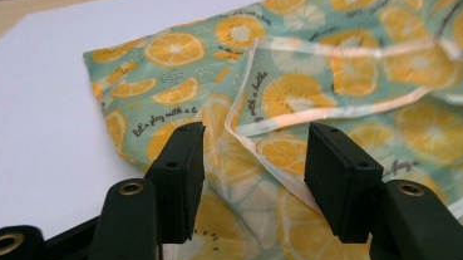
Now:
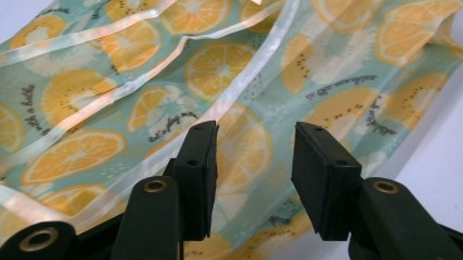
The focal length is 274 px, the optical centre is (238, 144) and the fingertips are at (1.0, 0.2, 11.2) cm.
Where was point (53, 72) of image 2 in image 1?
[288, 69]
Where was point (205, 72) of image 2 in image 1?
[414, 126]
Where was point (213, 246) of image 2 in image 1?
out of view
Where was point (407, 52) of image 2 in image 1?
out of view
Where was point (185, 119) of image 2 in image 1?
[416, 170]
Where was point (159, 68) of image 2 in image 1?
[386, 106]
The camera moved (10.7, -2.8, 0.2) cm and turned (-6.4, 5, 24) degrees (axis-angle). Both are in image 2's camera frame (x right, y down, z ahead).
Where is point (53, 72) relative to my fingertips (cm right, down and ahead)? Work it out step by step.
Same point in image 1: (288, 69)
Lens distortion: small
Corrected for the turn = (288, 69) rotated by (6.4, -5, -24) degrees = (224, 27)
Parallax in x = 224 - 53 = 171 px
Pixels from centre = 224 - 238 = -14 px
Depth = (focal length * move right - pixels from centre * move ahead) / parallax = (274 * 10.7 - (-14) * 0.2) / 171 = (2931.8 - (-2.8)) / 171 = 2934.6 / 171 = 17.2 cm
Right of the camera: about -11.8 cm
Down from the camera: about -4.6 cm
Offset = (right, down, depth) - fingertips = (-11.8, -4.6, 17.2) - (1.0, 0.2, 11.2) = (-12.8, -4.8, 6.0) cm
Between the fingers? no
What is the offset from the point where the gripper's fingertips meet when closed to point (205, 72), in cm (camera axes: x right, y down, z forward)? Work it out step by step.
Same point in image 1: (414, 126)
Lens distortion: small
Corrected for the turn = (414, 126) rotated by (6.4, -5, -24) degrees = (359, 33)
Parallax in x = 359 - 205 = 154 px
Pixels from centre = 359 - 238 = 121 px
Depth = (focal length * move right - pixels from centre * move ahead) / parallax = (274 * 10.7 - 121 * 0.2) / 154 = (2931.8 - 24.2) / 154 = 2907.6 / 154 = 18.9 cm
Right of the camera = (x - centre x) * depth / focal length = (205 - 238) * 18.9 / 274 = -2.3 cm
Down from the camera = (y - centre y) * depth / focal length = (72 - 144) * 18.9 / 274 = -5.0 cm
Offset = (right, down, depth) - fingertips = (-2.3, -5.0, 18.9) - (1.0, 0.2, 11.2) = (-3.3, -5.2, 7.7) cm
Between the fingers? no
